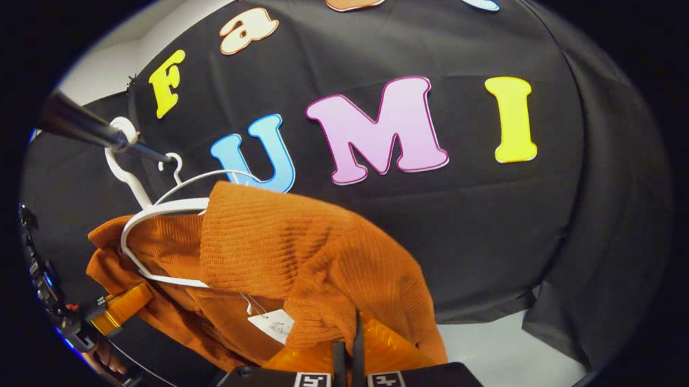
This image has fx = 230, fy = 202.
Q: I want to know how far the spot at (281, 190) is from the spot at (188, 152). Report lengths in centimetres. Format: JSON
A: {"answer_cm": 45.9}
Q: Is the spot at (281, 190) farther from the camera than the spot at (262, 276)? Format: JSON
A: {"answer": true}
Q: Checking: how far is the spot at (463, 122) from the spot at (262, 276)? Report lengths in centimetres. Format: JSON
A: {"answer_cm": 63.3}
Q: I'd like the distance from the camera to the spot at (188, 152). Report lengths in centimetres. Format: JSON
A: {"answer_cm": 71.8}
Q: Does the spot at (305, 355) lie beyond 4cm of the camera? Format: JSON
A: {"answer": true}
